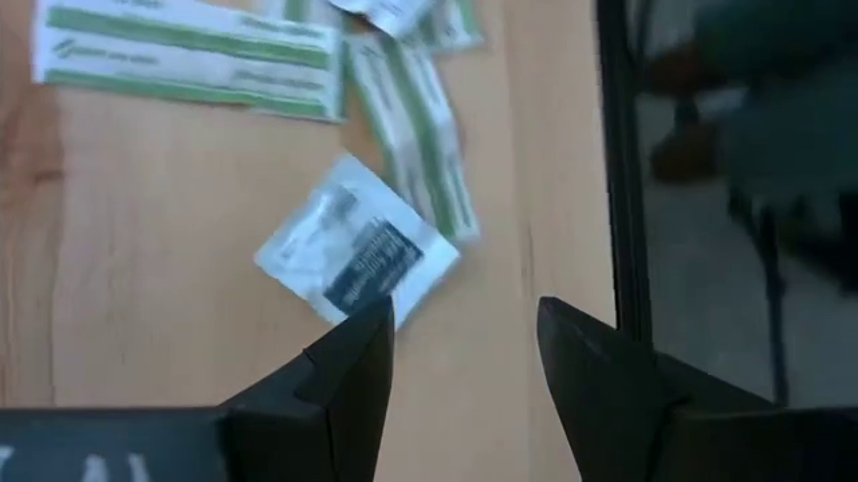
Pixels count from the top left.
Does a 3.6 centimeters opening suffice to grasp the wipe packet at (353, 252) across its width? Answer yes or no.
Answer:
no
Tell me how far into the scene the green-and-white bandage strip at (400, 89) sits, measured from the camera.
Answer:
16.9 centimeters
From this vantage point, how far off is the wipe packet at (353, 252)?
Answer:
16.0 centimeters
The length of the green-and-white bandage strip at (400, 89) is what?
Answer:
8.3 centimeters
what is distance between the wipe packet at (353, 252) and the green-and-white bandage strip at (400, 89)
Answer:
6.6 centimeters
